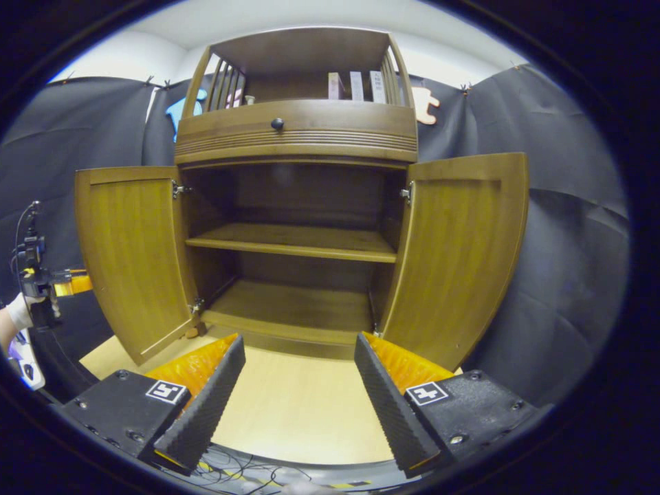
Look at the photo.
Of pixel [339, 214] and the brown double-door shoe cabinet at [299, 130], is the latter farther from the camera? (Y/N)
N

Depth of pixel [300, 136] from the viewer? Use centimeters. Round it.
Close to 39 centimeters.

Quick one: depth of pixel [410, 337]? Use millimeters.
Somewhere near 374 millimeters.

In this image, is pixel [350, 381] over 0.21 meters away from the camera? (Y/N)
Y

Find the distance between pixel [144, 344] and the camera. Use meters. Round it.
Approximately 0.33 meters.

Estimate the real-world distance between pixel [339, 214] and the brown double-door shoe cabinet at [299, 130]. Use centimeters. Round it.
approx 42 centimeters

